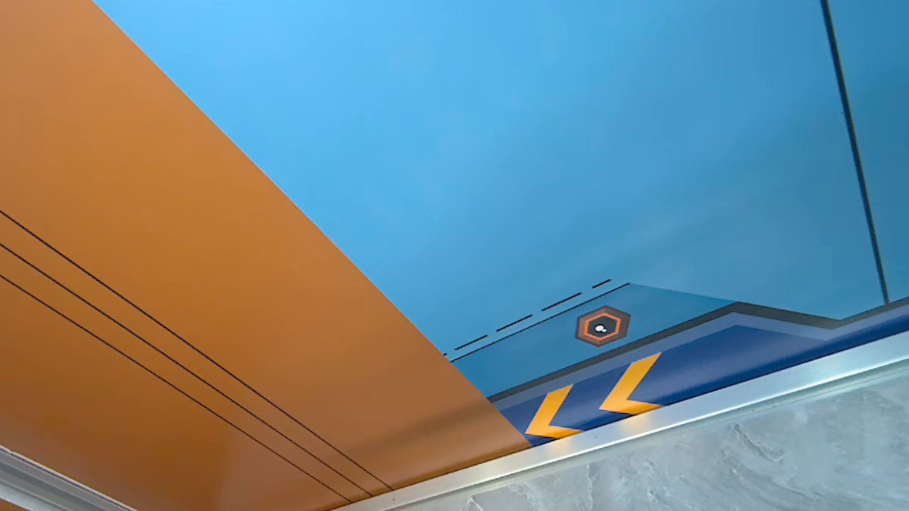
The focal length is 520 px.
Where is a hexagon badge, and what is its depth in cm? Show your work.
Location: (606, 323)
Opposite edges: (577, 334), (629, 317)
Span in the image = √((629 - 577)² + (334 - 317)²) = 55 px
Actual span ≈ 4.5 cm
Distance = focal length × actual span / span in the image = 520 × 4.5 / 55 = 42.5 cm
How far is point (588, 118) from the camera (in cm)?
32.6
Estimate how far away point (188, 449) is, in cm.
65.7
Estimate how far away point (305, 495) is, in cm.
71.7
